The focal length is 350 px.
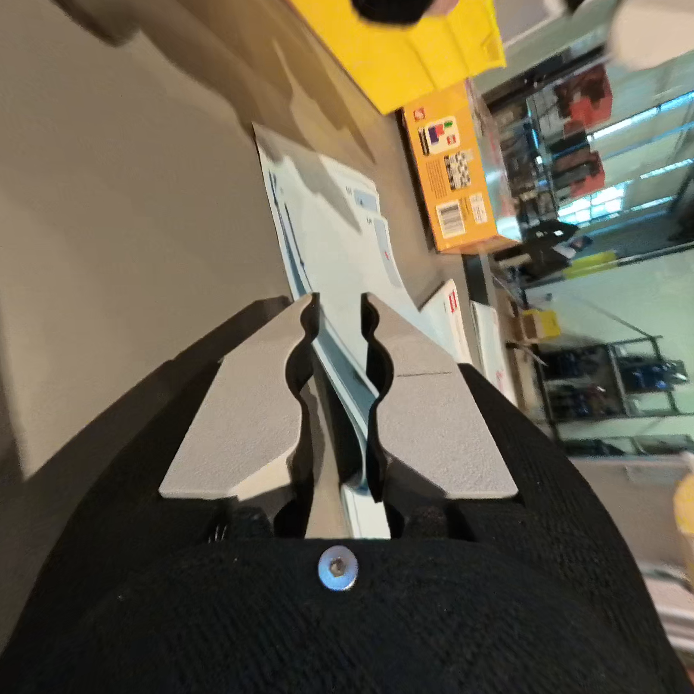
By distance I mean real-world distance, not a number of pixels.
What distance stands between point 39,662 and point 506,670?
2.31 inches

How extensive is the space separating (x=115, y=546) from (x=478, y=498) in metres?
0.062

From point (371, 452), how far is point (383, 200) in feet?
0.663

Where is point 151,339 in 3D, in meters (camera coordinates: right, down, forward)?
(-0.063, -0.003, 0.111)

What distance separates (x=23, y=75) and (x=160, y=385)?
96mm

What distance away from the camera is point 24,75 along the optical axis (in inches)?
3.60

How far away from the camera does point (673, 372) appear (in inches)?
197.79

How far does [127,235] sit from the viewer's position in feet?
0.356

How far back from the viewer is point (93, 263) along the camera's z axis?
100mm

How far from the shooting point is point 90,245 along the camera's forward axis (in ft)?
0.328

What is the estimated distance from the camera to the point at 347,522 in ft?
0.578

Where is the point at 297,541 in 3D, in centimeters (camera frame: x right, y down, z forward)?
(-0.8, 3.0, 5.5)

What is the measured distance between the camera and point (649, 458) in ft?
10.534

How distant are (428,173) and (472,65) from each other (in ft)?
0.300

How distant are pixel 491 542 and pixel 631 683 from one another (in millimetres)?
20

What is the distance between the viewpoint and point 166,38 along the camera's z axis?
0.430 feet

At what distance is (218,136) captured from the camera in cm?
14.6

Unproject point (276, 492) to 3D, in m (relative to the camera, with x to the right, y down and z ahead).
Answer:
(-0.014, 0.029, 0.072)
